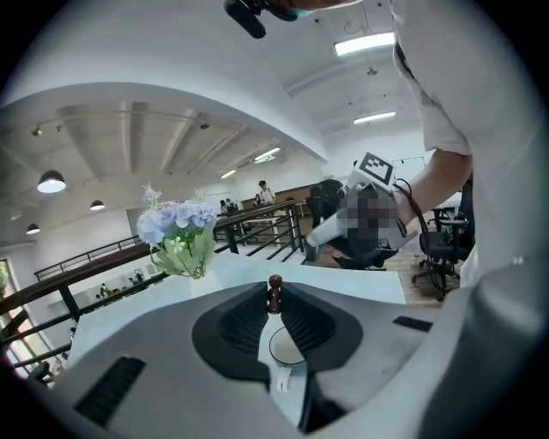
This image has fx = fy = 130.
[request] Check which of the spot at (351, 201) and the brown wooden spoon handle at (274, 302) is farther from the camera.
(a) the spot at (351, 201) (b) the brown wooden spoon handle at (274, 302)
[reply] a
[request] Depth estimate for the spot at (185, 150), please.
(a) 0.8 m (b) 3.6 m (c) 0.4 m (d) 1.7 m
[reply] b
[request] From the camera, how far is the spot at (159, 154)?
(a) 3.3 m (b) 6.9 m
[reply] a
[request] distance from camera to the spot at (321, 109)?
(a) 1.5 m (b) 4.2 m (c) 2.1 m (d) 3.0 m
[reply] d
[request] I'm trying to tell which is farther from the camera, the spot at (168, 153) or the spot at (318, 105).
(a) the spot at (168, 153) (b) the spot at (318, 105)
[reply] a
